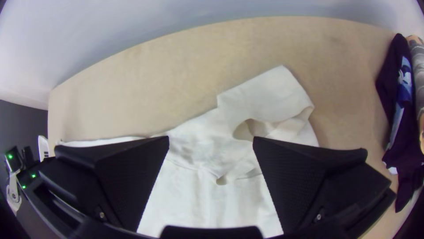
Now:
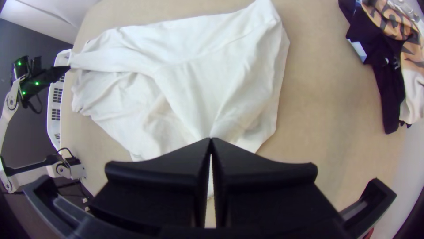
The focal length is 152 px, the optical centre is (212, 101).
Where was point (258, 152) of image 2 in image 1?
out of view
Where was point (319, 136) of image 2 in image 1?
out of view
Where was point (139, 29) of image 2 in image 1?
hidden
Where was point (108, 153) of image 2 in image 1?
out of view
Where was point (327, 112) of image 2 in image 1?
out of view
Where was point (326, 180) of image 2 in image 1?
out of view
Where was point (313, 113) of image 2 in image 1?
out of view
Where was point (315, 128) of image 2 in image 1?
out of view
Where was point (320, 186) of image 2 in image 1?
out of view
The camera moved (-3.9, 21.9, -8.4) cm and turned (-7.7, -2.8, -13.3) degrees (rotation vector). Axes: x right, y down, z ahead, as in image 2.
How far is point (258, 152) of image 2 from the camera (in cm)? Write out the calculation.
In image 1: out of view, so can't triangulate
Depth by eye ~ 21.2 cm
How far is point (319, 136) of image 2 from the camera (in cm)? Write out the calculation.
In image 1: out of view, so can't triangulate
Depth by eye ~ 19.2 cm
